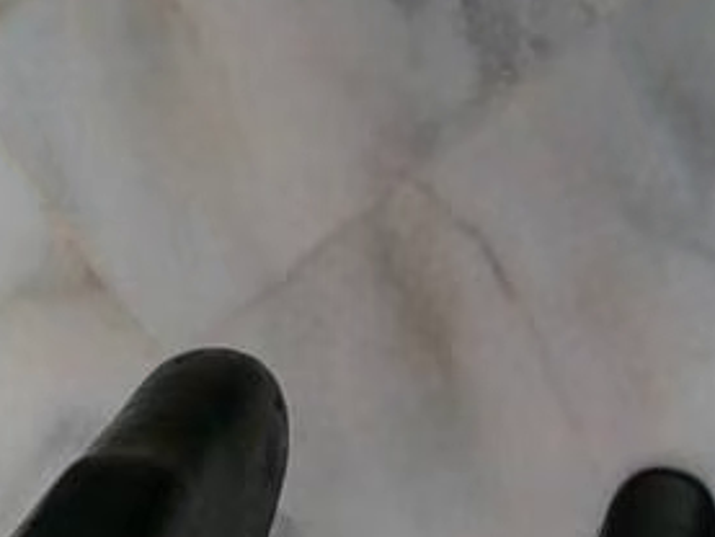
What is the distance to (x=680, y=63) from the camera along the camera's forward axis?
0.625 meters

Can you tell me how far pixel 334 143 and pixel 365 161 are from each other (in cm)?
2.4

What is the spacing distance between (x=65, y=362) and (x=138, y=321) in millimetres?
58

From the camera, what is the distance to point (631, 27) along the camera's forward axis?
0.635 metres

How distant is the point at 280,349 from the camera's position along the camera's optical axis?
0.674 metres

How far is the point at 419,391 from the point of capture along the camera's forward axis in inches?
25.52

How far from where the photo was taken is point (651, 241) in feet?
2.032

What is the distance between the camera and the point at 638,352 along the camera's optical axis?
61.5cm

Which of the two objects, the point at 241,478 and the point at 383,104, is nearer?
the point at 241,478

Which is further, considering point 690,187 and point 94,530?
point 690,187

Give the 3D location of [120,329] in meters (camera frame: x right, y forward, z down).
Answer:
(-0.155, 0.703, 0.040)

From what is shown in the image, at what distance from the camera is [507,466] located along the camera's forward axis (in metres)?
0.629

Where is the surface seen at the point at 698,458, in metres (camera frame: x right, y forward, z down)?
(0.202, 0.600, 0.112)

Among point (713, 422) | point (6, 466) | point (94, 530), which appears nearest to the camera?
point (94, 530)

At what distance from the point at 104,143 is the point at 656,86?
14.30 inches

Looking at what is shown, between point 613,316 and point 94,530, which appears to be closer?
point 94,530

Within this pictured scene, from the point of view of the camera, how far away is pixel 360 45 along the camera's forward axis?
679mm

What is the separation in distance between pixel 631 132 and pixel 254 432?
0.571 meters

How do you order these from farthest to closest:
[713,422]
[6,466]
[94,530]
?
[6,466] → [713,422] → [94,530]

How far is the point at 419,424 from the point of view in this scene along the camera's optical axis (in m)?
0.646

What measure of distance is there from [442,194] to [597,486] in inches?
8.01

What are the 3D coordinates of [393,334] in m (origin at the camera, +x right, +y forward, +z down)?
(0.023, 0.656, 0.041)

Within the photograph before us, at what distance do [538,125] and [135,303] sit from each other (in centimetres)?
28.7
